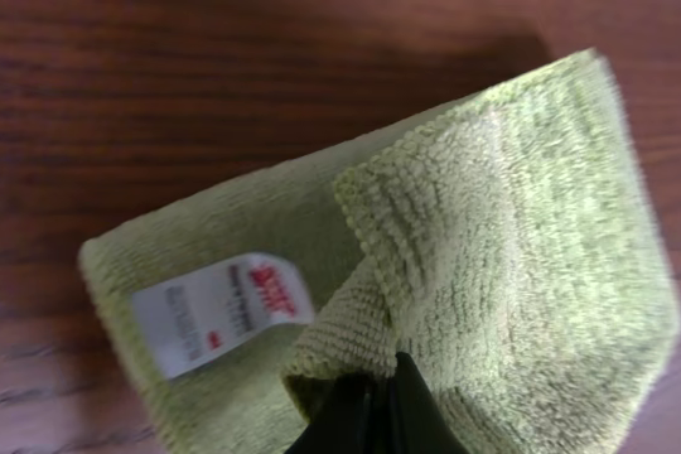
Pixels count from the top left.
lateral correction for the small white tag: Left
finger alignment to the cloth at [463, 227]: Right 1 inch, up 1 inch
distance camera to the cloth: 4 inches
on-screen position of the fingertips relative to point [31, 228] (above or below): Below
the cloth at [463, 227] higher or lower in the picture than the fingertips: Higher
